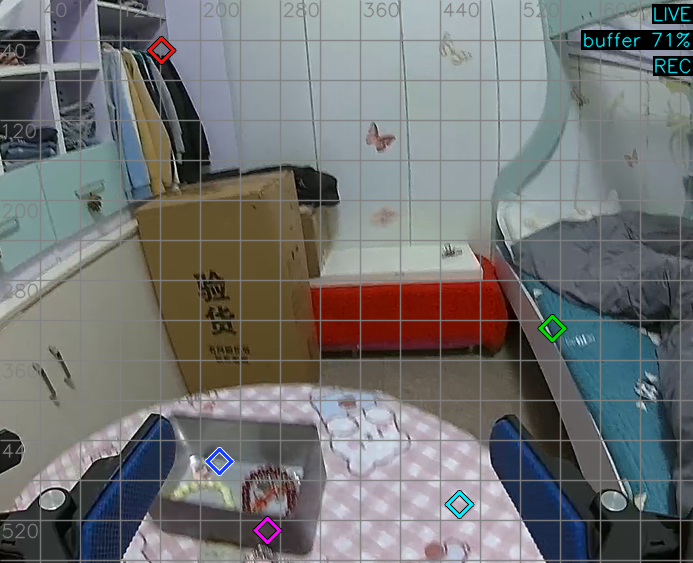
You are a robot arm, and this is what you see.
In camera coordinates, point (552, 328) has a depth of 1.025 meters.
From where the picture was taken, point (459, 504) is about 0.284 meters away.
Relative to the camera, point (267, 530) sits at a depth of 0.236 meters.
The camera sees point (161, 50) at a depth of 1.379 meters.
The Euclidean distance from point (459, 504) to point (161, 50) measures 1.874 meters.
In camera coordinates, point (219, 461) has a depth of 0.346 meters.
